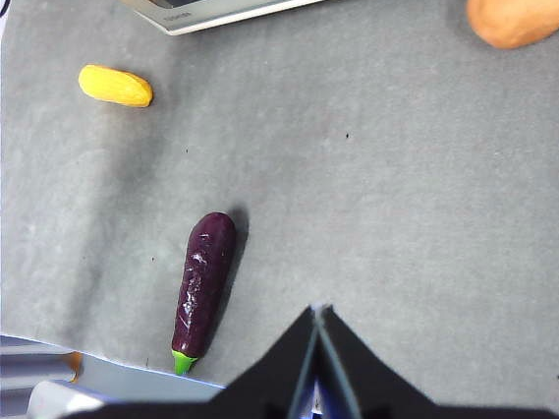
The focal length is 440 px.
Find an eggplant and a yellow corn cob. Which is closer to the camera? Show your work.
Eggplant: pixel (212, 236), depth: about 44.2 cm
Yellow corn cob: pixel (103, 84), depth: about 56.7 cm
Comparison: 44.2 < 56.7
Answer: eggplant
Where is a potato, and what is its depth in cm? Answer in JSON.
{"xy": [507, 21], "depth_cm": 33.2}
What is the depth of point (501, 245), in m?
0.345
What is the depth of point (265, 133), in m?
0.481
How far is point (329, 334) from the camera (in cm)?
11.0
